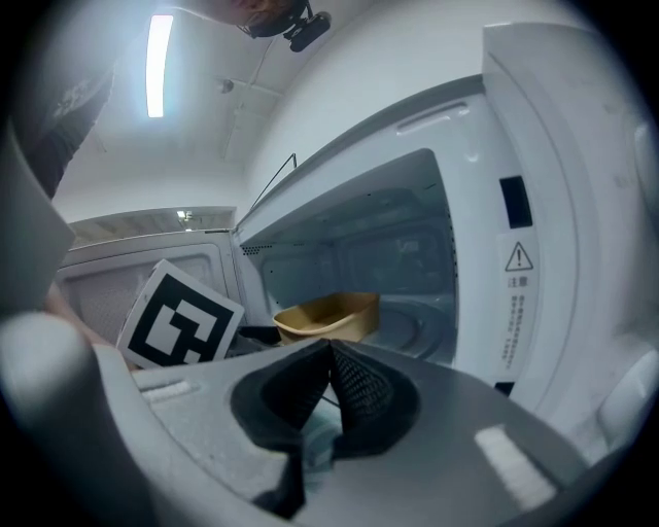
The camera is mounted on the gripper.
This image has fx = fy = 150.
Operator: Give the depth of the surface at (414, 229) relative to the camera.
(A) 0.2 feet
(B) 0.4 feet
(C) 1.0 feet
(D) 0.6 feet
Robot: (C) 1.0 feet
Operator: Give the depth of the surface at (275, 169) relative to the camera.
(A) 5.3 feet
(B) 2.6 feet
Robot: (A) 5.3 feet
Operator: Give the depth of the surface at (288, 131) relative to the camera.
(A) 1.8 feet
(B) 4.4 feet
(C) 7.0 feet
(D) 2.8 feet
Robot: (B) 4.4 feet
